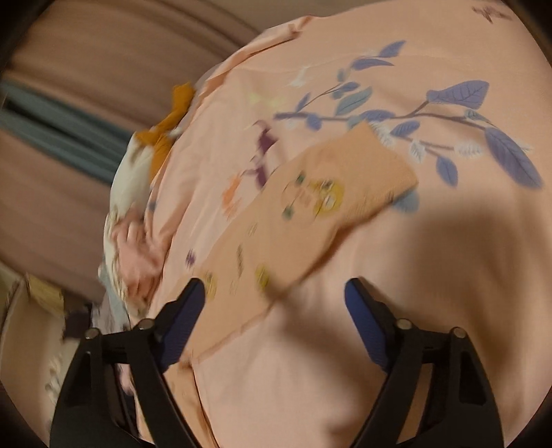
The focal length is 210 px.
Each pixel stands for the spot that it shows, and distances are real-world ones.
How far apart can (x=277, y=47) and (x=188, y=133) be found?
31.3 centimetres

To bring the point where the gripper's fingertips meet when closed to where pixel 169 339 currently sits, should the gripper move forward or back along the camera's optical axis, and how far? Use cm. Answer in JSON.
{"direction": "back", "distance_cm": 6.0}

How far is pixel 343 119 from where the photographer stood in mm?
197

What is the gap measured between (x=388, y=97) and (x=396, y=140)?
0.190 feet

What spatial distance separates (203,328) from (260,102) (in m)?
0.39

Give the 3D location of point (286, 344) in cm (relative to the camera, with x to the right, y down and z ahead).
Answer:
(0.8, 9.9, 15.7)

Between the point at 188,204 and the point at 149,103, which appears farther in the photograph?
the point at 149,103

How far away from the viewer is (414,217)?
0.390 feet

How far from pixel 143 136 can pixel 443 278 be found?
2.819 ft

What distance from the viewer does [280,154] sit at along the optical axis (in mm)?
254

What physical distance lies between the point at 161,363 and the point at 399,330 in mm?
92

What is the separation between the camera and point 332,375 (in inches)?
4.64

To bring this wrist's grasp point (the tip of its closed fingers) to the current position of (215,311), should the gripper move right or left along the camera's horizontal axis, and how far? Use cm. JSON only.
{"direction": "left", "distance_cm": 8.2}

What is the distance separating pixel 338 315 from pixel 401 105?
18.6 cm

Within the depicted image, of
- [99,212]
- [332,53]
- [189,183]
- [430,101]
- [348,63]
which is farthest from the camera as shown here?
[99,212]

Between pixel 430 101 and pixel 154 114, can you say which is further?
pixel 154 114

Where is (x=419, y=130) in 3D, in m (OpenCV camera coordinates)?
(0.112, -0.076, 0.128)

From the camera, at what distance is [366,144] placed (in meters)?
0.17

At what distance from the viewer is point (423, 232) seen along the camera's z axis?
0.366 ft

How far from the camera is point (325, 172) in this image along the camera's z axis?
0.609 ft

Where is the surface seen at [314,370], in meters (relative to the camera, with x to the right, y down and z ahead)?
(0.027, 0.108, 0.130)

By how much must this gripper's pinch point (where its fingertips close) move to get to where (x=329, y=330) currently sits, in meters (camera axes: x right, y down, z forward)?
(0.037, 0.039, 0.007)

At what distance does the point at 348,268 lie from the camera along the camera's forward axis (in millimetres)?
145

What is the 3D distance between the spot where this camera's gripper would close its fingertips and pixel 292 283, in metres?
0.05

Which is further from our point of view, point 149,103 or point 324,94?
point 149,103

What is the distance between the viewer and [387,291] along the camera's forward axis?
11.7cm

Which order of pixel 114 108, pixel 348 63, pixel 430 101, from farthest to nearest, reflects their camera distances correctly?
1. pixel 114 108
2. pixel 348 63
3. pixel 430 101
